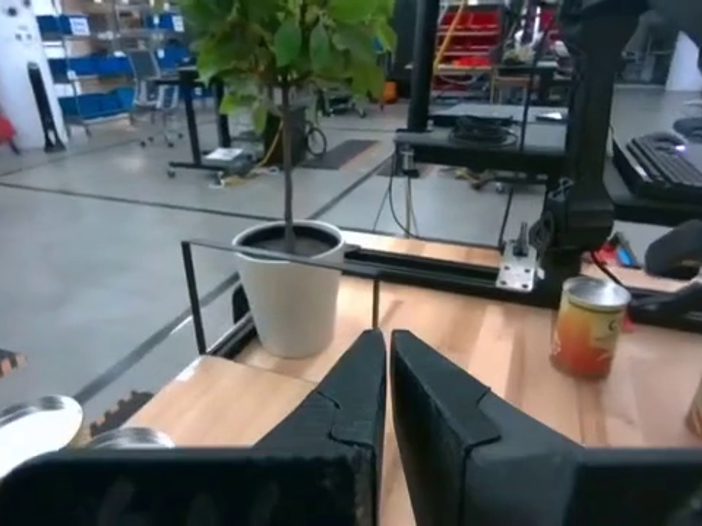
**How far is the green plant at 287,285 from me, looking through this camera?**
0.519 meters.

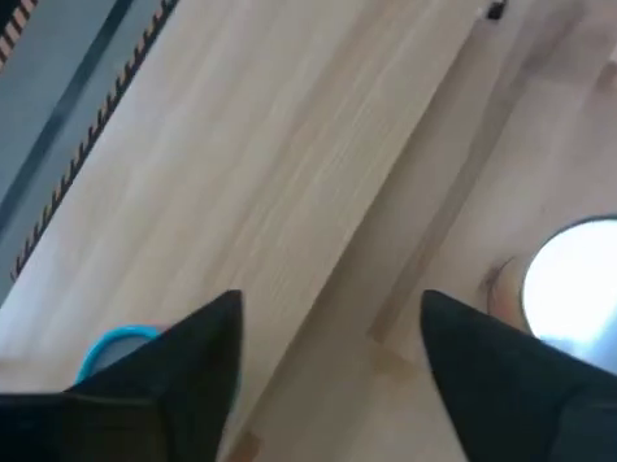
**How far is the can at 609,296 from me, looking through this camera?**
0.154 meters.

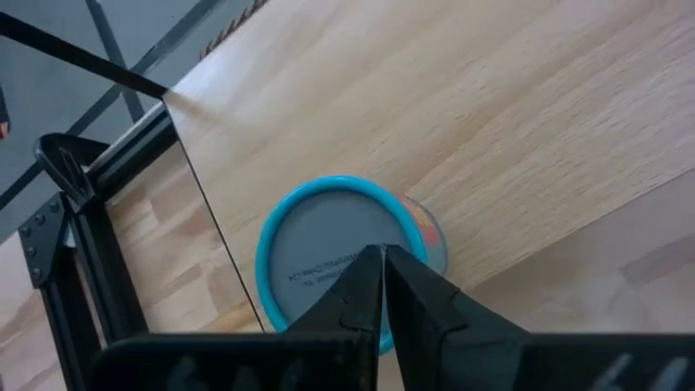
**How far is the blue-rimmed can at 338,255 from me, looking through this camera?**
0.121 meters.

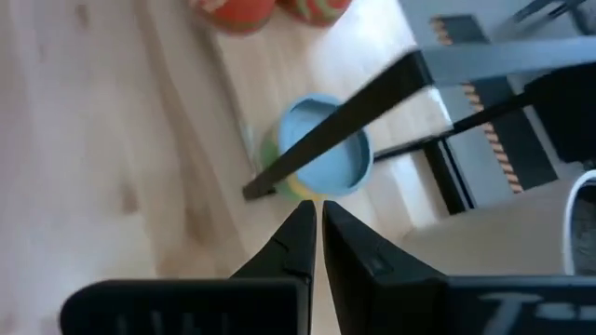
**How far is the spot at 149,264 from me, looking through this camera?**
0.198 meters.

